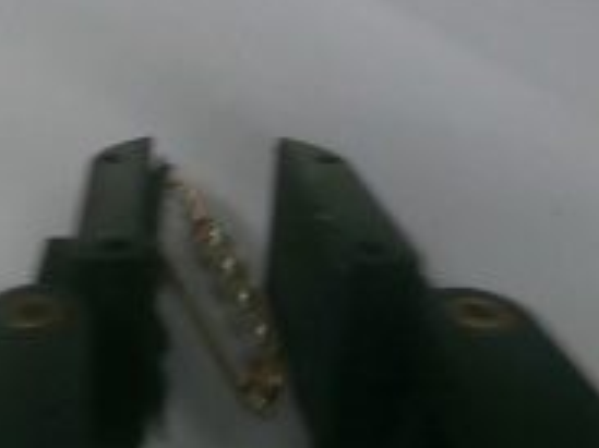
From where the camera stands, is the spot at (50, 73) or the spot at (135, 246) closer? The spot at (135, 246)
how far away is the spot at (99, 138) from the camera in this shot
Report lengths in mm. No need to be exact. 120 mm
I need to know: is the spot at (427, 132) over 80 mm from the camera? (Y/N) Y
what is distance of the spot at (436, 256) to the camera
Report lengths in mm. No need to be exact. 124 mm
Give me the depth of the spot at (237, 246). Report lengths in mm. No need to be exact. 97 mm
